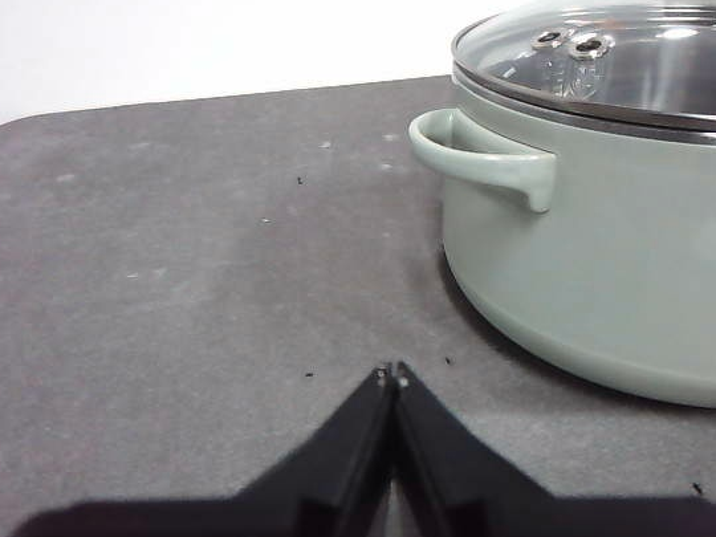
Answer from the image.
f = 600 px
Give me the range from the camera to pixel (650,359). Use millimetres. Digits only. 242
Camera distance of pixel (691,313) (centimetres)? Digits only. 22.4
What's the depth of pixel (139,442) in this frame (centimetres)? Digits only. 28.3
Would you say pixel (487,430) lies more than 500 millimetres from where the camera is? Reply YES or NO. NO.
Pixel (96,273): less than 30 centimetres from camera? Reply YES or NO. NO.
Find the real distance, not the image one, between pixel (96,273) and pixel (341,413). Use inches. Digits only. 13.7
